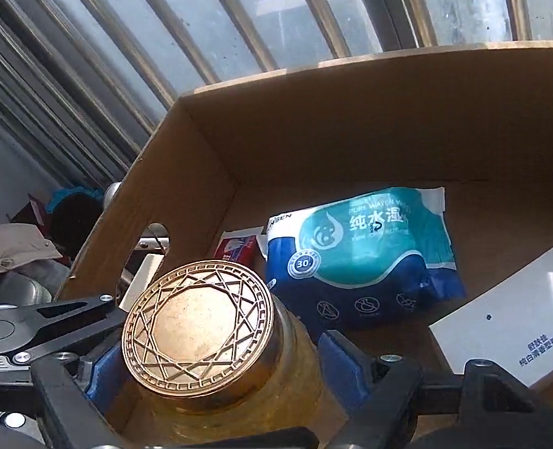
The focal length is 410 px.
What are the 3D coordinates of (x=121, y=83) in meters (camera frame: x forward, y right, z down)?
(0.811, -0.329, -0.311)

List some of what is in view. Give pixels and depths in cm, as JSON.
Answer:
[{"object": "white carton", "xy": [523, 319], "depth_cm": 18.8}, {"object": "jar", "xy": [229, 357], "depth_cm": 10.9}]

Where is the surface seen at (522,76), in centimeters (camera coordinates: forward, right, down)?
(21.4, 15.8, -9.3)

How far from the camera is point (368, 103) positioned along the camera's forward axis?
277 mm

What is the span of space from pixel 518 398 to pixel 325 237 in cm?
17.7

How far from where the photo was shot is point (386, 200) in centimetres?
23.9

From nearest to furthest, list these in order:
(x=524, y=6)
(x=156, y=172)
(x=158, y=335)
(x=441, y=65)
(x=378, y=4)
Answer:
1. (x=158, y=335)
2. (x=441, y=65)
3. (x=156, y=172)
4. (x=524, y=6)
5. (x=378, y=4)

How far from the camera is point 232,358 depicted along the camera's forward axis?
10.9cm

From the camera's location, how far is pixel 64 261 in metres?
0.745

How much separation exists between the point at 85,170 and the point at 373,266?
49.96 inches

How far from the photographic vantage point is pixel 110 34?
0.638m

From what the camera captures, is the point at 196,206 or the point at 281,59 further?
the point at 281,59

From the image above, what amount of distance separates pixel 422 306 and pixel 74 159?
50.03 inches

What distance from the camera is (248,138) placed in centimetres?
34.8

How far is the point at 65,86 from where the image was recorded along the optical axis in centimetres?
87.6

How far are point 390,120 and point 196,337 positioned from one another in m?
0.223

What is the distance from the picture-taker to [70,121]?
1.011 m

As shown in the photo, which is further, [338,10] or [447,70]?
[338,10]
